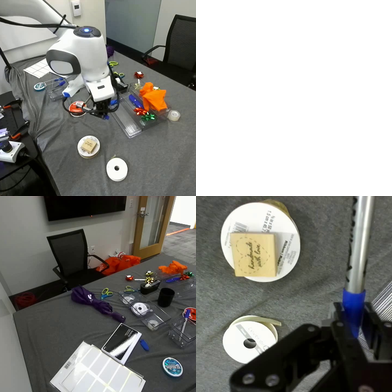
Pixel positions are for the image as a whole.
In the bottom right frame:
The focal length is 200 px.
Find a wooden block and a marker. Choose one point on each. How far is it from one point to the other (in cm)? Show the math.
Wooden block: at (254, 254), depth ≈ 23.5 cm
Marker: at (360, 245), depth ≈ 13.6 cm
Gap in the image plane ≈ 10.5 cm
Depth gap = 23.5 − 13.6 = 9.9 cm
Distance = √(gap in the image plane² + depth gap²) = √(10.5² + 9.9²) = 14.4 cm
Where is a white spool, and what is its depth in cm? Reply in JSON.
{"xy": [288, 248], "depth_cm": 25.9}
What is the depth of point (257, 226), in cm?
24.5
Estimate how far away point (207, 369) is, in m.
0.353
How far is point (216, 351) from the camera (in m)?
0.339
